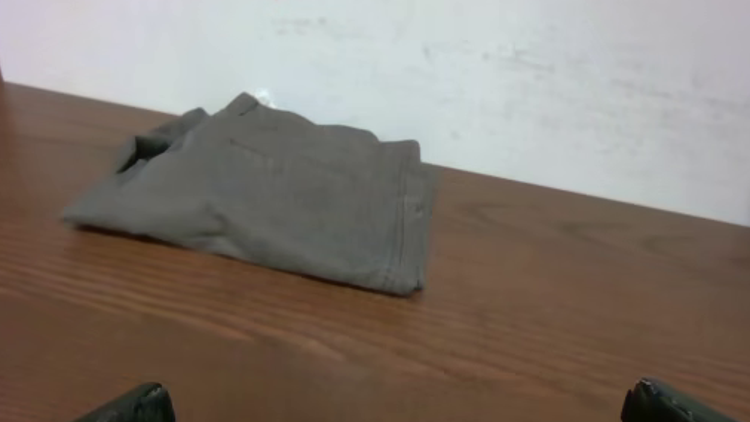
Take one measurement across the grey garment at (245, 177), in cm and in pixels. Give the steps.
Physical span ≈ 28.7 cm
Endpoints: (124, 150), (428, 218)
Span in the image = √((428 - 124)² + (218 - 150)²) = 312 px
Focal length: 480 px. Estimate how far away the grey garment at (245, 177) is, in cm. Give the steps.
Depth = focal length × physical span / span in the image = 480 × 28.7 / 312 = 44.2 cm
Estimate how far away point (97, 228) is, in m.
0.394
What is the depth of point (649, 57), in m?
0.523
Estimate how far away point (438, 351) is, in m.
0.341
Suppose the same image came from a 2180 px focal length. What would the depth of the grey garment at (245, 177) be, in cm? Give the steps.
Depth = focal length × physical span / span in the image = 2180 × 28.7 / 312 = 200.5 cm
